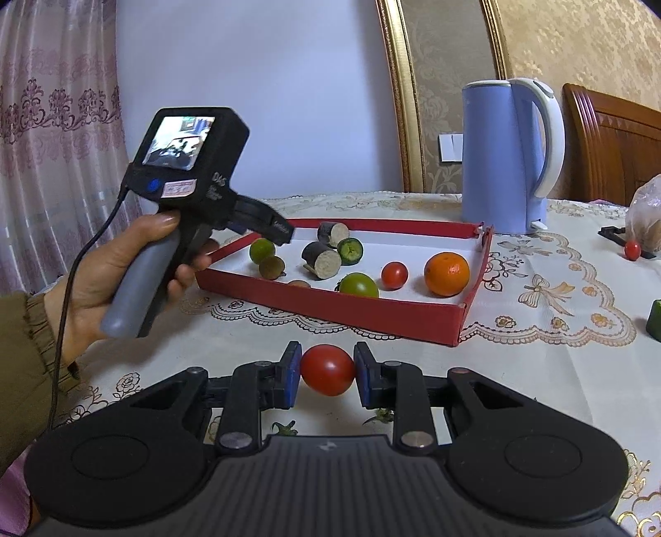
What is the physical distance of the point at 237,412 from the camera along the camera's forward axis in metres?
0.07

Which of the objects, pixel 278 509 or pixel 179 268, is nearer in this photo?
pixel 278 509

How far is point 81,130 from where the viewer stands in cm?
93.9

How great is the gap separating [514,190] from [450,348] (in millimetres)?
298

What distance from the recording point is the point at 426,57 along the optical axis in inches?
30.21

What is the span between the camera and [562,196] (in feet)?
2.73

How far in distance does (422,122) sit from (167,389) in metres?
1.00

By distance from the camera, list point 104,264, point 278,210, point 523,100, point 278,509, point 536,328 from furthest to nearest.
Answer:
point 278,210
point 523,100
point 536,328
point 104,264
point 278,509

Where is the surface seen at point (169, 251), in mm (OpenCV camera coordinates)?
(-116, -18, 208)

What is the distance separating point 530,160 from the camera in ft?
1.13

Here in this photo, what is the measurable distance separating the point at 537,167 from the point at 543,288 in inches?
8.20

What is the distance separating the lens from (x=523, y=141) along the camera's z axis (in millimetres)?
340

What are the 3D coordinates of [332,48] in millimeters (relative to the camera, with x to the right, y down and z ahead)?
(23, -806, 883)

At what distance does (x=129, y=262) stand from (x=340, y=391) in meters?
0.17

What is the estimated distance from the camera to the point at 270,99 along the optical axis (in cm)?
100.8

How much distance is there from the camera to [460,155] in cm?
86.7

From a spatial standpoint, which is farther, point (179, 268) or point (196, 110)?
point (179, 268)

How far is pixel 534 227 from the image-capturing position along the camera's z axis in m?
0.38

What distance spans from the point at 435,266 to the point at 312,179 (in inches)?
36.22

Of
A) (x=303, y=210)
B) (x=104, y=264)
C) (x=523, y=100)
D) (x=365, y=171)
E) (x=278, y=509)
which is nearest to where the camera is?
(x=278, y=509)

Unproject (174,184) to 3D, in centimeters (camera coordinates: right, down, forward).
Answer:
(-10.3, -6.2, 18.7)

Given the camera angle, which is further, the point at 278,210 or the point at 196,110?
the point at 278,210

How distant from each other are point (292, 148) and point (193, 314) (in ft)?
3.00
